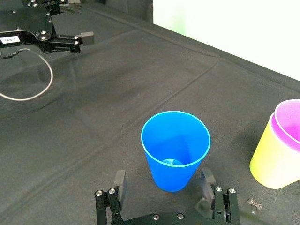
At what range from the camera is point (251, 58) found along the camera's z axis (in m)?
0.658

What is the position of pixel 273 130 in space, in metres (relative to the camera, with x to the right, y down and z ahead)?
(0.115, 0.014, 0.172)

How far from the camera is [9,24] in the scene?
0.252 metres

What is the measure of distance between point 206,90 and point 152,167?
21.1 cm

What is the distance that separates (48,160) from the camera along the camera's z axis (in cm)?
24.9

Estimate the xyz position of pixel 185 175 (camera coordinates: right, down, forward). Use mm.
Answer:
(32, 57, 174)

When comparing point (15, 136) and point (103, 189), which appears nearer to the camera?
point (103, 189)

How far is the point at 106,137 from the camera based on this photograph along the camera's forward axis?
27.4 cm

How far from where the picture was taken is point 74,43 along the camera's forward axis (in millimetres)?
265

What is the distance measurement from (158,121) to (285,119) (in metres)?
0.137

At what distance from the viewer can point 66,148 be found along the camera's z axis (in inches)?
10.28

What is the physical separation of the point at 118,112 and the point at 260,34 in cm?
56.4

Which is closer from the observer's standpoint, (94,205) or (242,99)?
(94,205)

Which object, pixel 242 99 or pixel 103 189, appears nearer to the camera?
pixel 103 189

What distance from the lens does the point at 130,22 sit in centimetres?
56.4

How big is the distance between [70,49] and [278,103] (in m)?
0.349

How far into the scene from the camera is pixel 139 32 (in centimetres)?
51.5
